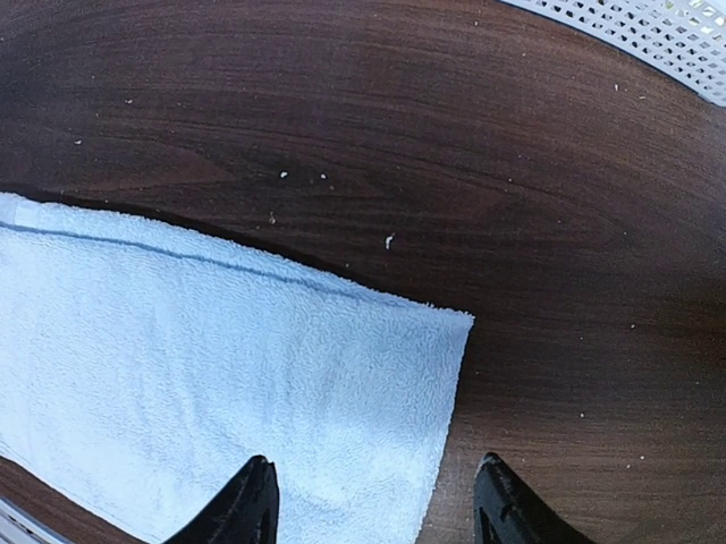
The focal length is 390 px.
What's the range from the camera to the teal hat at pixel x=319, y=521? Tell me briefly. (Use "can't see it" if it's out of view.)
can't see it
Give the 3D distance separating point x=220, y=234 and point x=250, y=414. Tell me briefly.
Roughly 95 millimetres.
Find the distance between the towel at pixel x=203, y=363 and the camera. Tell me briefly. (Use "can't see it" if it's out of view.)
175 millimetres or so.
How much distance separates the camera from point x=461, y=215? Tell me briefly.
It's about 196 millimetres away.
